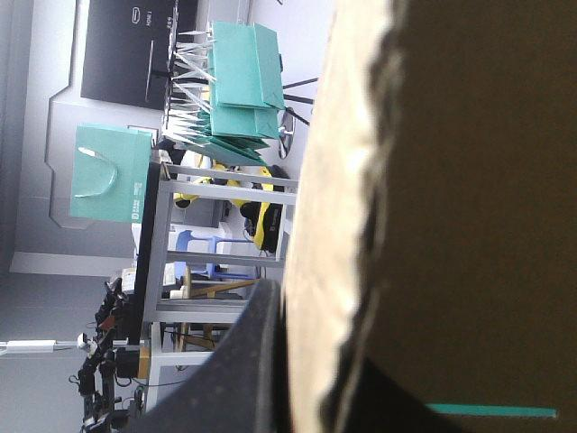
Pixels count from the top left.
Operator: What is the depth value of the point at [424, 229]?
a: 0.03 m b: 0.02 m c: 0.07 m
Robot: c
Operator: What is the depth value of the point at [21, 398]?
a: 1.96 m b: 3.22 m c: 1.19 m
Robot: b
Operator: What is the depth value of the point at [41, 55]?
a: 7.23 m b: 2.63 m c: 1.59 m d: 4.36 m
Robot: d
Operator: What is the depth value of the point at [277, 90]?
a: 1.93 m b: 0.60 m c: 3.47 m d: 1.07 m
Robot: a
Operator: What is the depth value of the point at [15, 172]?
a: 6.38 m b: 4.45 m
Robot: b
